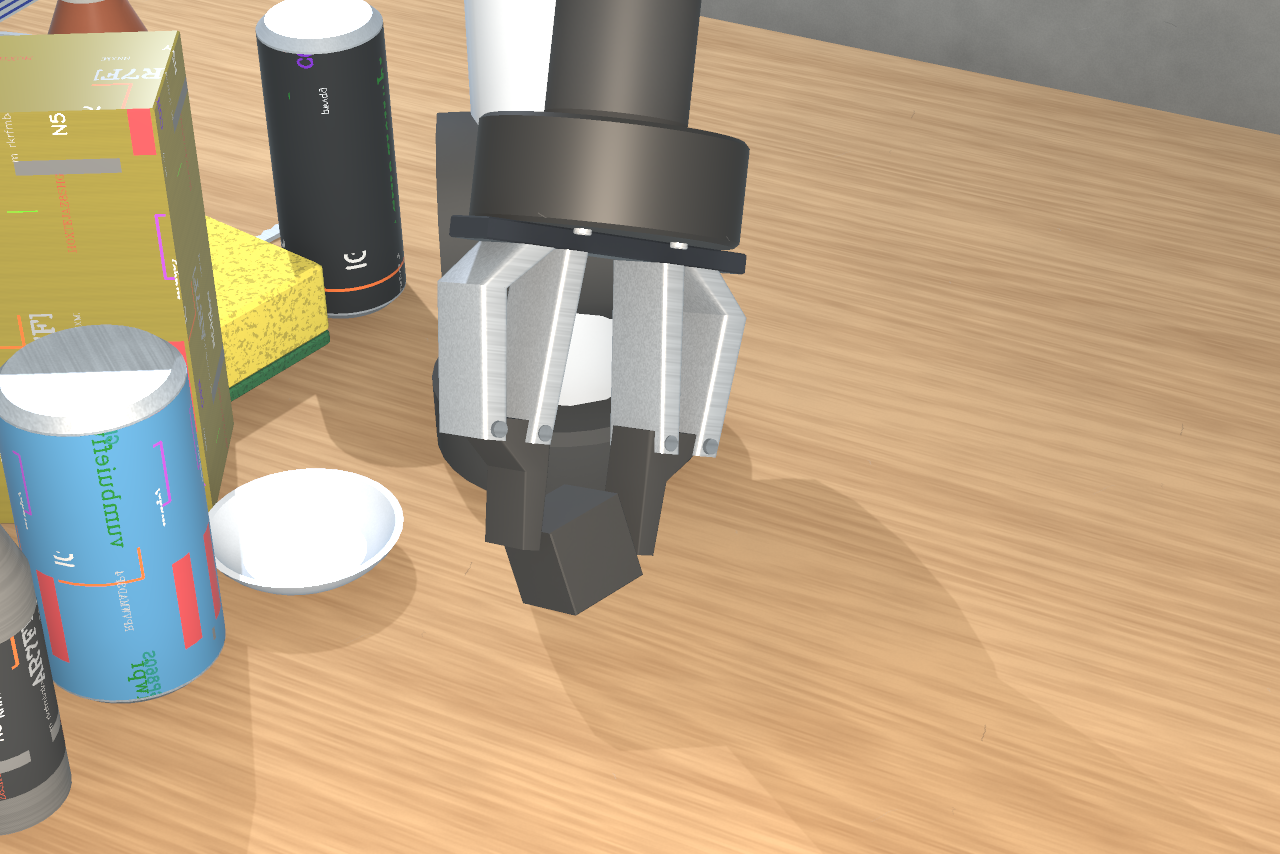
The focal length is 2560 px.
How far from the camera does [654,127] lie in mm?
675

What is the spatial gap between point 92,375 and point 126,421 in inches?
1.10

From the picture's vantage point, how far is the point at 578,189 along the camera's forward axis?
0.674 metres

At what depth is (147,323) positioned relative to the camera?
37.36 inches

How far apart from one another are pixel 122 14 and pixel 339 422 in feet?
0.764

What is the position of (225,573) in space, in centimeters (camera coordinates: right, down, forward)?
(-15.3, 5.4, 94.2)

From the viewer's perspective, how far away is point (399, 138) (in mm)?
1262

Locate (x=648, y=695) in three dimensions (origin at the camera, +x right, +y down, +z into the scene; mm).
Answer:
(3, 95, 903)

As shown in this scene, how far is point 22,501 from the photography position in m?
0.864

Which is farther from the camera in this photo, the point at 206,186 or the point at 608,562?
the point at 206,186

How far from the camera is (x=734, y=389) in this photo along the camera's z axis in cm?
106.6

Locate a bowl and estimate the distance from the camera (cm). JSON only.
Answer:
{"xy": [304, 530], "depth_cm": 98.4}

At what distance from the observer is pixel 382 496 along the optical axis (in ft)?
3.221

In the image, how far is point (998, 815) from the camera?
2.779 ft

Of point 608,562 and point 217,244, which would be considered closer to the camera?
point 608,562

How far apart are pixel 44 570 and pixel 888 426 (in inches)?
13.76

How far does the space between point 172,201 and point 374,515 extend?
144 mm

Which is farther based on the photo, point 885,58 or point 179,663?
point 885,58
